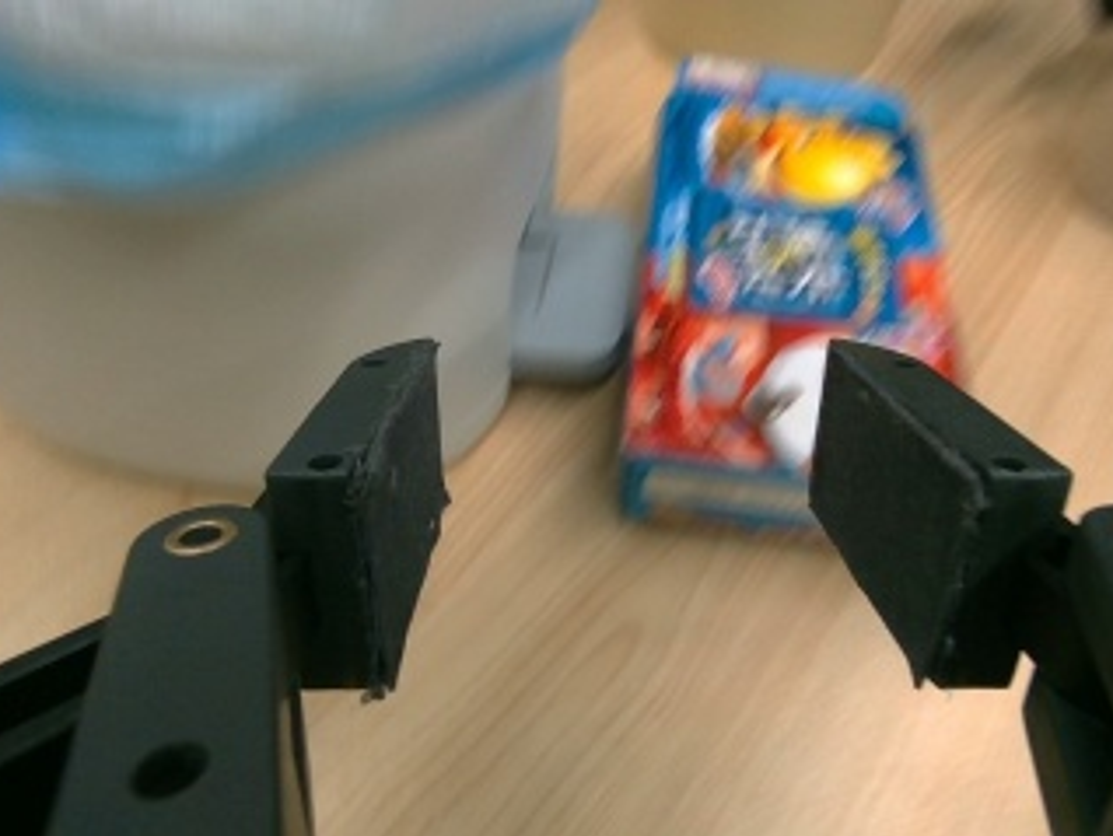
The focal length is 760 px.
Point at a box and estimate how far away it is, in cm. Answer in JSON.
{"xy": [789, 292], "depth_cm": 22.6}
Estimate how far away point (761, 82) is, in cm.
28.0
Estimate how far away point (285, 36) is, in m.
0.095
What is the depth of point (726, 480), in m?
0.201
